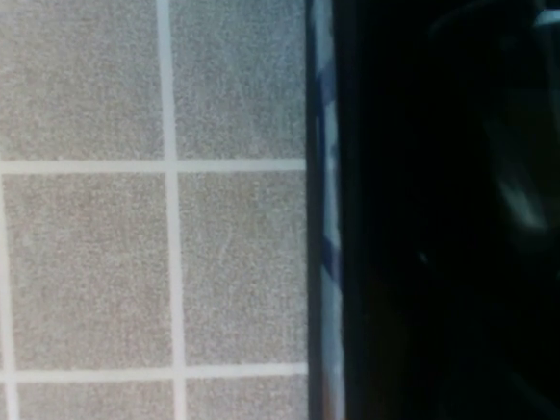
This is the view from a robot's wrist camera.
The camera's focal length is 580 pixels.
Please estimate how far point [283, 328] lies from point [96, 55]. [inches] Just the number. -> 2.9
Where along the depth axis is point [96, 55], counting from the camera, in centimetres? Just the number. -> 12.8
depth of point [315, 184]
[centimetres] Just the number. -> 12.9
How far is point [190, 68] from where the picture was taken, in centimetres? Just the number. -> 12.9
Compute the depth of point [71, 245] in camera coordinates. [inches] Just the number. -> 5.2
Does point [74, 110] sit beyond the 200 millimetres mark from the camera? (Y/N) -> N
